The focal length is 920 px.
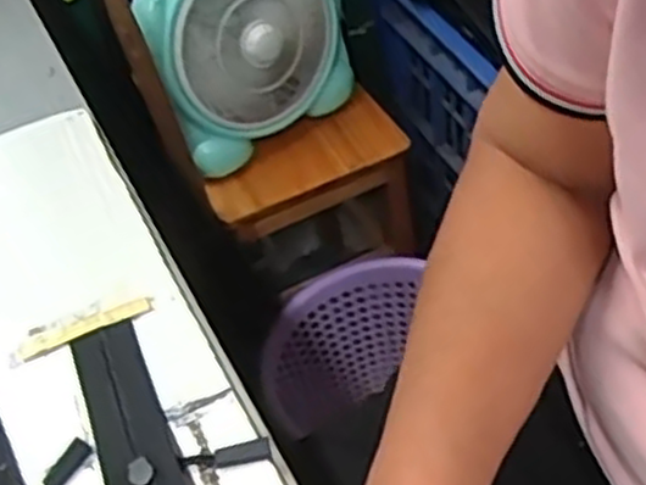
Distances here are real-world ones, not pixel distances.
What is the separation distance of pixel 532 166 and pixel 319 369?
676 millimetres

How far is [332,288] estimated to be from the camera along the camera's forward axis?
107.8cm

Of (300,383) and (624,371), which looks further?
(300,383)

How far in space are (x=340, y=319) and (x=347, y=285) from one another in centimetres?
4.1

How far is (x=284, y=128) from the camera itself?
100.4 cm

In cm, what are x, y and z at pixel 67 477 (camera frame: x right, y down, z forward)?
(-10.9, 10.1, 40.5)

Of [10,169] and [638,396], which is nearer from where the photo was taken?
[638,396]

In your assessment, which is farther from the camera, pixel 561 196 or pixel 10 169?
pixel 10 169

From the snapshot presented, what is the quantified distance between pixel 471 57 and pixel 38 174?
0.54m

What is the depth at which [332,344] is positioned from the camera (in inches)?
41.92

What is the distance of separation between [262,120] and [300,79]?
62mm

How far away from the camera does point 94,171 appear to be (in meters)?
0.61

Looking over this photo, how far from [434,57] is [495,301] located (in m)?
0.75

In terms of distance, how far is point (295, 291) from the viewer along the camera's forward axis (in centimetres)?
106.7

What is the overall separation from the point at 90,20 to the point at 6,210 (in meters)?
0.45

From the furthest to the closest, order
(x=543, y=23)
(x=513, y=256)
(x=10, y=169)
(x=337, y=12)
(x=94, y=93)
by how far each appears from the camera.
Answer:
1. (x=94, y=93)
2. (x=337, y=12)
3. (x=10, y=169)
4. (x=513, y=256)
5. (x=543, y=23)

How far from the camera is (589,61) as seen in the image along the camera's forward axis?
0.32 meters

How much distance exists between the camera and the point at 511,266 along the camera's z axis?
38.1cm

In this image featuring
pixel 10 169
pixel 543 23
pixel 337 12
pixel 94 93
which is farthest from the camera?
pixel 94 93

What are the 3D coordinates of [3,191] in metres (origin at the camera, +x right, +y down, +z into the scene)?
(-0.202, -0.032, 0.600)

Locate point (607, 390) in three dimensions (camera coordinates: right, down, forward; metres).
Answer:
(0.132, 0.069, 0.418)

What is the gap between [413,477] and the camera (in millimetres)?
326

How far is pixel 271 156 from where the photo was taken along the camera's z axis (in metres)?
1.01
